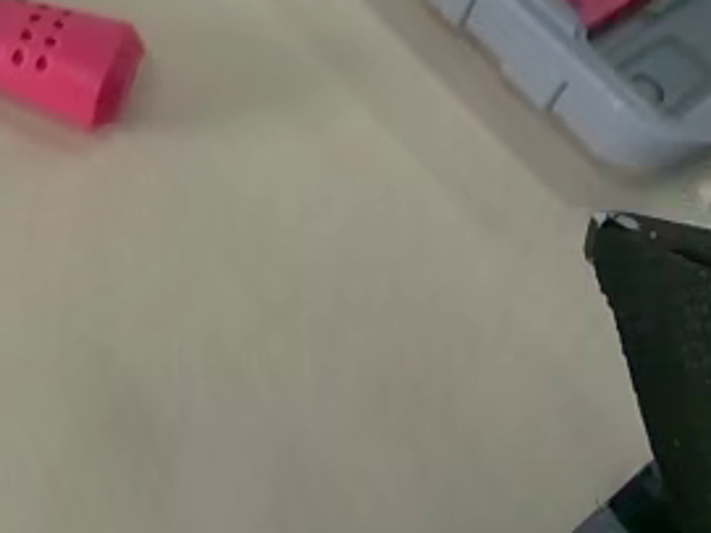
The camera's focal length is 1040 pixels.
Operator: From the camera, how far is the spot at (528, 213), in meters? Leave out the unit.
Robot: 0.206
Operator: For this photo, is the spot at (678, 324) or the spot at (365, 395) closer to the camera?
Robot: spot at (678, 324)
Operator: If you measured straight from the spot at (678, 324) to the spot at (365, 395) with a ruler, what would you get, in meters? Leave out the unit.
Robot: 0.094
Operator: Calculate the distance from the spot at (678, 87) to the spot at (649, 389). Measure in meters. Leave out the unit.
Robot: 0.135
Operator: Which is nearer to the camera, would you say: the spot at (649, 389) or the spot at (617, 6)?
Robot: spot at (649, 389)
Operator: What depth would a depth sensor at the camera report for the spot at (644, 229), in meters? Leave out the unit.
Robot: 0.101
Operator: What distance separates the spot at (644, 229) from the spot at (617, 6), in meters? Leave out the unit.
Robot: 0.128
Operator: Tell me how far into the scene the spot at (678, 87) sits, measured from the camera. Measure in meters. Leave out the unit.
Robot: 0.220
